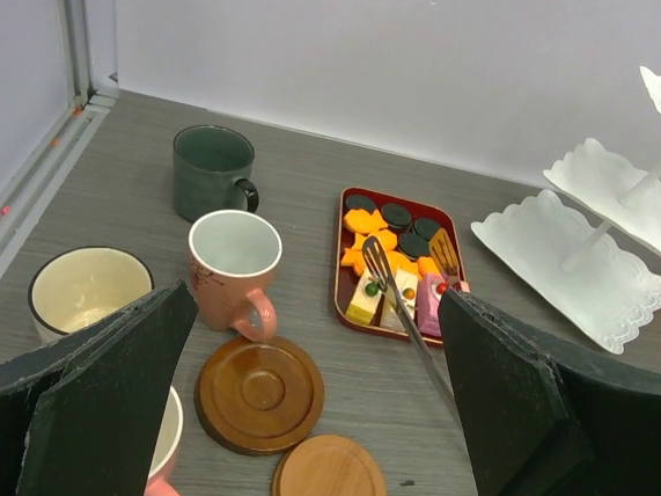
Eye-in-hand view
From this vantage point, how far off is the surface at (654, 281)? The surface at (654, 281) sits about 68.0 cm away.
From this vantage point, how far off is the surface at (183, 16)? The surface at (183, 16) sits about 64.3 cm away.
From this vantage point, how far off is the surface at (389, 8)? The surface at (389, 8) sits about 64.4 cm away.
